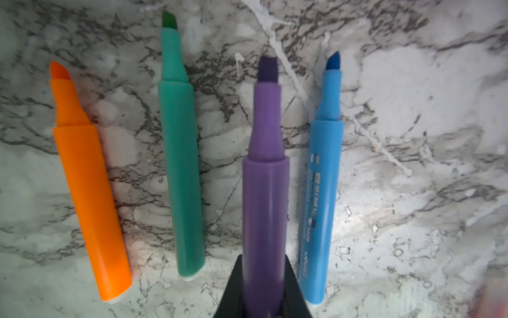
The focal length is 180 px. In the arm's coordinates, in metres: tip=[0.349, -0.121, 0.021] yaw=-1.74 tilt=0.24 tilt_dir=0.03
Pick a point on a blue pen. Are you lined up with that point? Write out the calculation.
Blue pen: at (327, 126)
Spot straight below the gripper: (261, 245)
Gap right in the picture ≈ 0.030 m
Gap up in the picture ≈ 0.067 m
Picture right, in the arm's axes = (cos(yaw), sin(yaw)) = (cos(-1.74), sin(-1.74)) = (-0.168, -0.986)
Picture up, in the arm's axes = (-sin(yaw), cos(yaw)) = (0.986, -0.168)
Move = gap right * picture right + gap up * picture up = 0.030 * (-0.168, -0.986) + 0.067 * (0.986, -0.168) = (0.061, -0.041) m
Goal = tip + move = (0.349, -0.121) + (0.061, -0.041) = (0.410, -0.162) m
Distance to move = sqrt(0.061^2 + (-0.041)^2) = 0.073 m
Lined up (within 0.02 m)? 0.073 >= 0.02, so no
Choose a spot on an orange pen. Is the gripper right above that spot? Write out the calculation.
Orange pen: at (75, 133)
Spot straight below the gripper: (261, 245)
Gap right in the picture ≈ -0.087 m
Gap up in the picture ≈ 0.064 m
Picture right, in the arm's axes = (cos(yaw), sin(yaw)) = (cos(-1.74), sin(-1.74)) = (-0.168, -0.986)
Picture up, in the arm's axes = (-sin(yaw), cos(yaw)) = (0.986, -0.168)
Move = gap right * picture right + gap up * picture up = -0.087 * (-0.168, -0.986) + 0.064 * (0.986, -0.168) = (0.078, 0.075) m
Goal = tip + move = (0.349, -0.121) + (0.078, 0.075) = (0.427, -0.046) m
Distance to move = sqrt(0.078^2 + 0.075^2) = 0.108 m
Lined up (within 0.02 m)? 0.108 >= 0.02, so no
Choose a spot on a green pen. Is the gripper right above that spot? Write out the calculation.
Green pen: at (175, 88)
Spot straight below the gripper: (261, 245)
Gap right in the picture ≈ -0.036 m
Gap up in the picture ≈ 0.082 m
Picture right, in the arm's axes = (cos(yaw), sin(yaw)) = (cos(-1.74), sin(-1.74)) = (-0.168, -0.986)
Picture up, in the arm's axes = (-sin(yaw), cos(yaw)) = (0.986, -0.168)
Move = gap right * picture right + gap up * picture up = -0.036 * (-0.168, -0.986) + 0.082 * (0.986, -0.168) = (0.087, 0.022) m
Goal = tip + move = (0.349, -0.121) + (0.087, 0.022) = (0.436, -0.099) m
Distance to move = sqrt(0.087^2 + 0.022^2) = 0.090 m
Lined up (within 0.02 m)? 0.090 >= 0.02, so no
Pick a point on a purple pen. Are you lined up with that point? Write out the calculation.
Purple pen: at (263, 282)
Spot straight below the gripper: (261, 245)
Gap right in the picture ≈ 0.003 m
Gap up in the picture ≈ 0.022 m (measured parallel to the ground, though from here the point appears below the landing spot)
Picture right, in the arm's axes = (cos(yaw), sin(yaw)) = (cos(-1.74), sin(-1.74)) = (-0.168, -0.986)
Picture up, in the arm's axes = (-sin(yaw), cos(yaw)) = (0.986, -0.168)
Move = gap right * picture right + gap up * picture up = 0.003 * (-0.168, -0.986) + 0.022 * (0.986, -0.168) = (0.021, -0.007) m
Goal = tip + move = (0.349, -0.121) + (0.021, -0.007) = (0.370, -0.128) m
Distance to move = sqrt(0.021^2 + (-0.007)^2) = 0.022 m
Lined up (within 0.02 m)? 0.022 >= 0.02, so no
